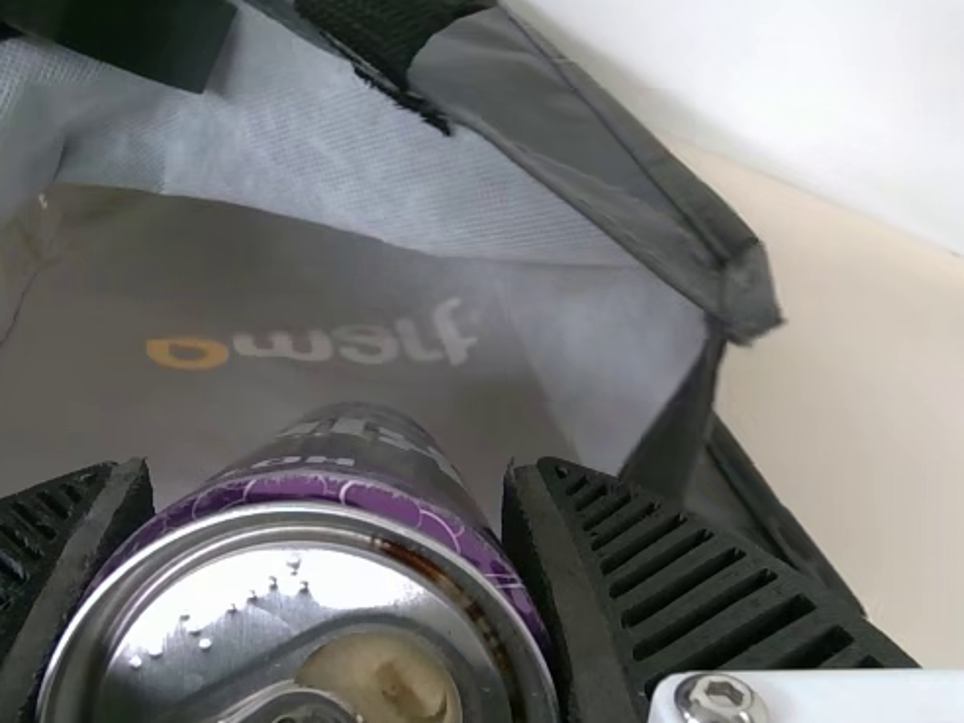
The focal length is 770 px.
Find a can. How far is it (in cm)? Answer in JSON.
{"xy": [296, 706], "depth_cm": 7.5}
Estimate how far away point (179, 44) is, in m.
0.176
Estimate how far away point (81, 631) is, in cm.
7.9
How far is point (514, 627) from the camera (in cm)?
8.0
